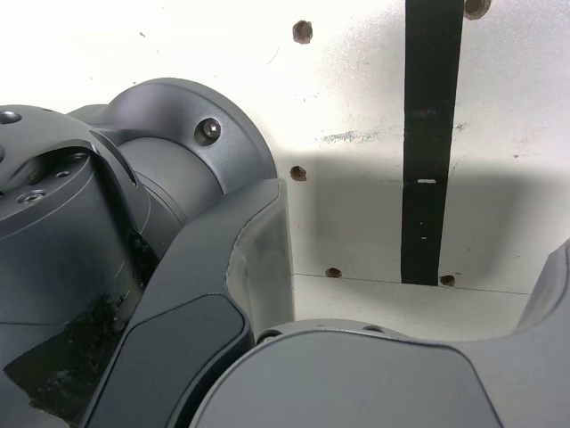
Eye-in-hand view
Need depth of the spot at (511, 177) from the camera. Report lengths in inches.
6.0 in
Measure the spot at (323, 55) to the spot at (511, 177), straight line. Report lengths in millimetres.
99 mm
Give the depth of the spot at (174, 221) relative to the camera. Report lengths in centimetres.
13.9 cm
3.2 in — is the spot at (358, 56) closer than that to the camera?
no
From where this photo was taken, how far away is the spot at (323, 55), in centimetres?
14.6 cm
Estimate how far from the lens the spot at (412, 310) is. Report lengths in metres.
0.215 m
